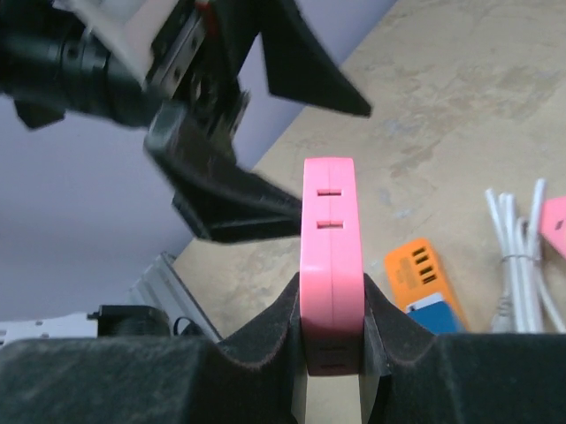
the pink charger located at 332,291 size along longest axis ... 6.7 cm
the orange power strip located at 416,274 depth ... 35.2 cm
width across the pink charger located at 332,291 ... 1.6 cm
